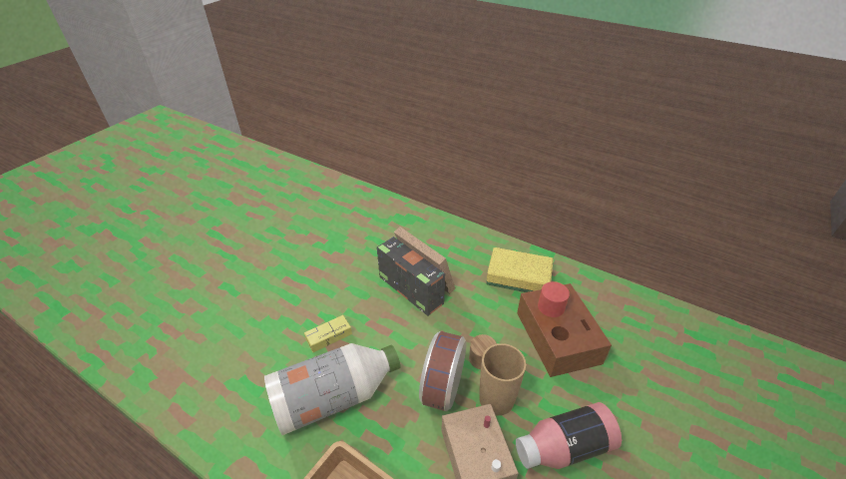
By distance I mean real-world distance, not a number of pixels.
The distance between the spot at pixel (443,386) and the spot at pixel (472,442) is 0.063 m.
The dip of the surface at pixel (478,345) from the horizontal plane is 1°.
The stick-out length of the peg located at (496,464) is 0.009 m.
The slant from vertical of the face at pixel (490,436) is 90°.
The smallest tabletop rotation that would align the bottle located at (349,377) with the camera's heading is 65°.
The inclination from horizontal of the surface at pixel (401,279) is 90°.
